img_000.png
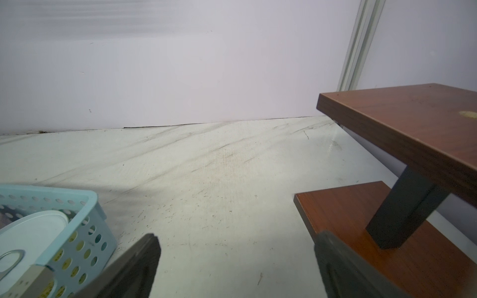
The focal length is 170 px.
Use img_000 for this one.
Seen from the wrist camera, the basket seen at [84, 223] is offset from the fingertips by 15 centimetres to the left.
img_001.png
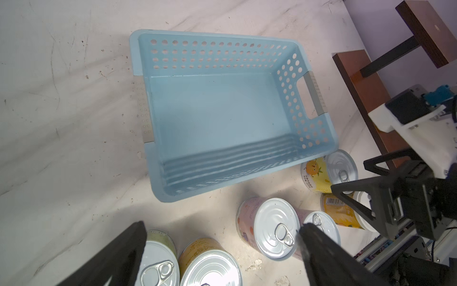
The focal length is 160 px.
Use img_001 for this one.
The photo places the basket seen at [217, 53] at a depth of 28 centimetres.
